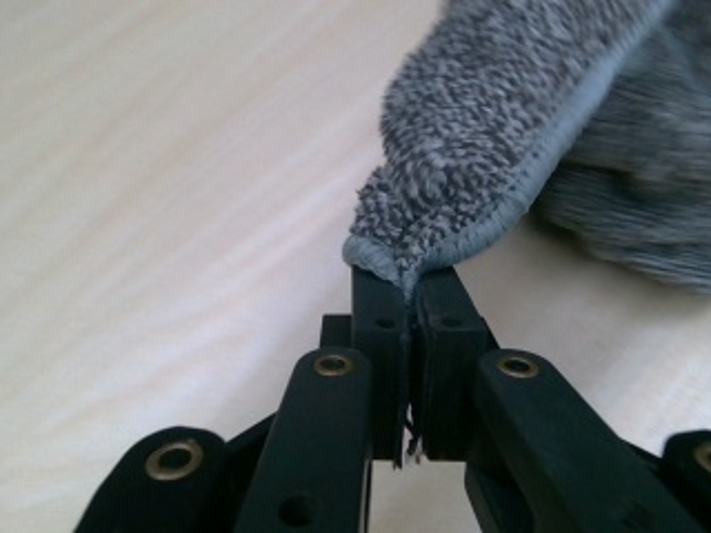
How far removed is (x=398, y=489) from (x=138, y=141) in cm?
18.3

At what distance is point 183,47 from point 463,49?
0.188 meters

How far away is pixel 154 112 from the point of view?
0.226 meters

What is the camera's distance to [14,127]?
0.762 feet

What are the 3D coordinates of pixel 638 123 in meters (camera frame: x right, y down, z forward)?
(0.062, -0.031, 0.104)

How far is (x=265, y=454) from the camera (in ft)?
0.184

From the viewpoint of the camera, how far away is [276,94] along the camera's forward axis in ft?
0.729

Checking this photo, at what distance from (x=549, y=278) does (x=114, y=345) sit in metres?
0.159

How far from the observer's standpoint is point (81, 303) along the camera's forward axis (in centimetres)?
18.6

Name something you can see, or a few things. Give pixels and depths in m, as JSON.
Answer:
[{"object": "cloth", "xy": [465, 167], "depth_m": 0.095}]

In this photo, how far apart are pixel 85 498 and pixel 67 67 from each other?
0.685ft

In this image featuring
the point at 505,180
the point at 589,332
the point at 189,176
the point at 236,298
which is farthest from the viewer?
the point at 189,176

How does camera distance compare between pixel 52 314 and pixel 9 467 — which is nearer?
pixel 9 467

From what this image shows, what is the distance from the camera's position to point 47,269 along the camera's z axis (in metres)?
0.194

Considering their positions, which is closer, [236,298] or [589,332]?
[589,332]

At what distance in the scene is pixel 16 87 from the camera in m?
0.245

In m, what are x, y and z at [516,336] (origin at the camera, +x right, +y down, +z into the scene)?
(0.054, 0.023, 0.161)

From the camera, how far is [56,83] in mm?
243
